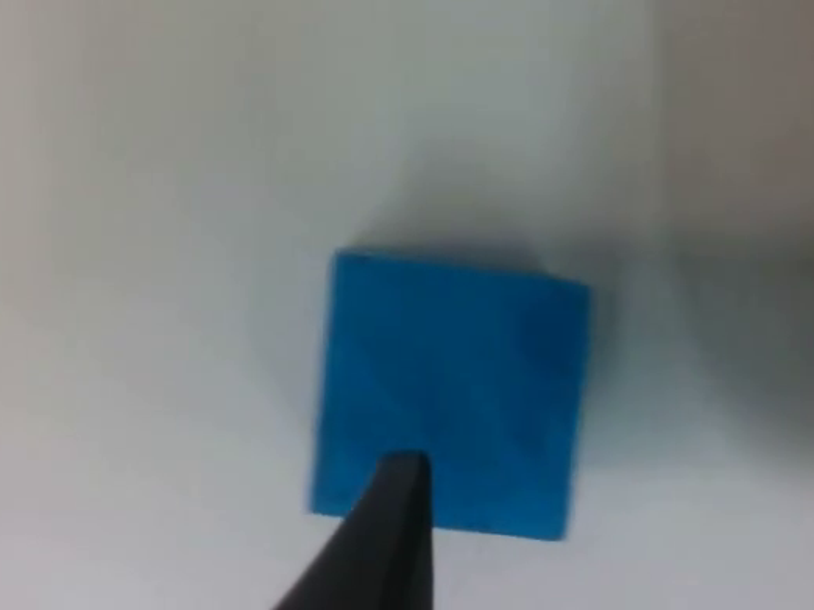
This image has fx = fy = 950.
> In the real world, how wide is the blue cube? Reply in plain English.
I'd estimate 49 mm.
